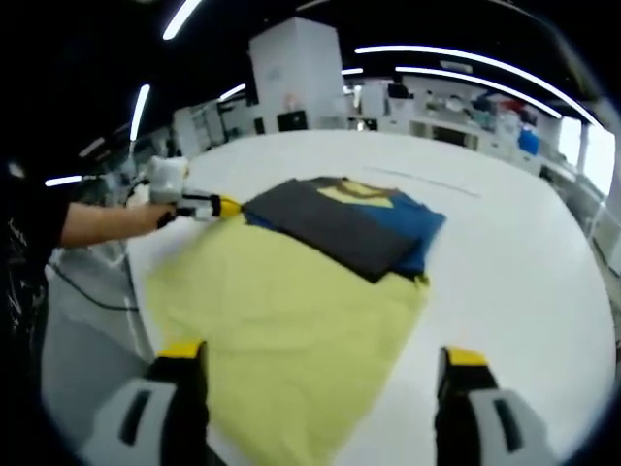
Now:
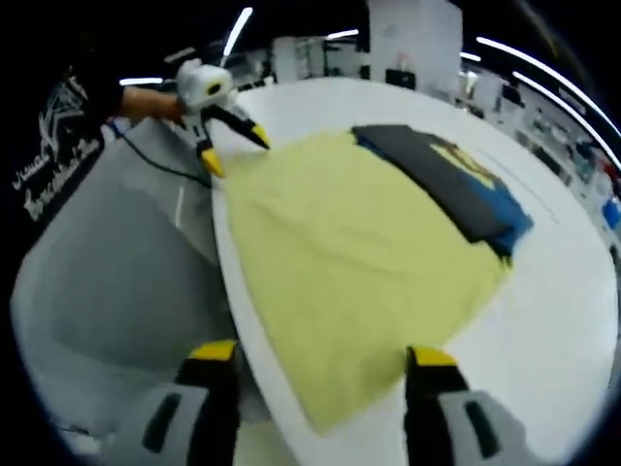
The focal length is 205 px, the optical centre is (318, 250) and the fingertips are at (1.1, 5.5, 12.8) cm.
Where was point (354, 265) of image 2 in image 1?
[267, 356]
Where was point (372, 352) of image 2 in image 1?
[310, 424]
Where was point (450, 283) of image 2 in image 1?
[361, 336]
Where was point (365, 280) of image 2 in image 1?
[279, 366]
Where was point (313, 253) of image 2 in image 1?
[231, 356]
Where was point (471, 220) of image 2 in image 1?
[369, 258]
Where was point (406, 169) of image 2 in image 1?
[294, 234]
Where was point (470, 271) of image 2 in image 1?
[379, 312]
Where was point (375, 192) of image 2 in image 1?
[268, 274]
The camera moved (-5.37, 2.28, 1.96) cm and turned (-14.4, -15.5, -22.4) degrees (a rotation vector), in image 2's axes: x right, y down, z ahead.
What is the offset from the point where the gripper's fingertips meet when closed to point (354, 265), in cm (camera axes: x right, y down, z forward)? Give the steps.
Same point in image 1: (267, 356)
Lens distortion: too large to triangulate
Estimated depth ≈ 16.7 cm
Right of the camera = (x - centre x) × depth / focal length = (354 - 318) × 16.7 / 205 = 2.9 cm
Down from the camera = (y - centre y) × depth / focal length = (265 - 250) × 16.7 / 205 = 1.2 cm
From the fingertips = (right, down, depth) - fingertips = (2.9, 1.2, 16.7) - (1.1, 5.5, 12.8) = (1.8, -4.3, 3.9) cm
Is that point where the fingertips would close? no
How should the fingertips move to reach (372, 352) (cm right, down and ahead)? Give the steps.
Same point in image 1: (310, 424)
Lens distortion: too large to triangulate
Estimated depth ≈ 12.4 cm
Right of the camera ≈ 3.7 cm
Down from the camera ≈ 7.0 cm
From the fingertips = (right, down, depth) - fingertips = (3.7, 7.0, 12.4) - (1.1, 5.5, 12.8) = (2.6, 1.5, -0.4) cm
Is that point where the fingertips would close? maybe
